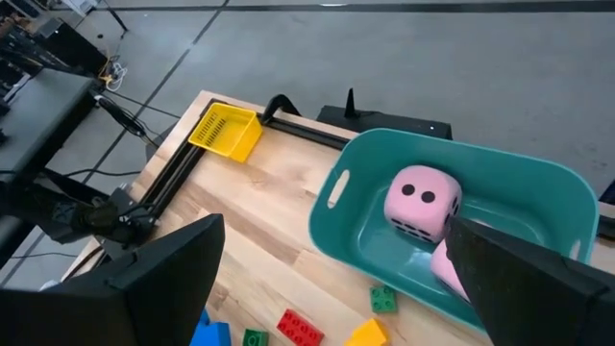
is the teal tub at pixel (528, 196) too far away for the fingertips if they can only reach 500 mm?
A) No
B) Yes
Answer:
A
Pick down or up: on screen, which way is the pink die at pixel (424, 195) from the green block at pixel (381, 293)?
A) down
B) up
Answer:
B
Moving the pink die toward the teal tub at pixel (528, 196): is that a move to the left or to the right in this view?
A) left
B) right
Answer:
B
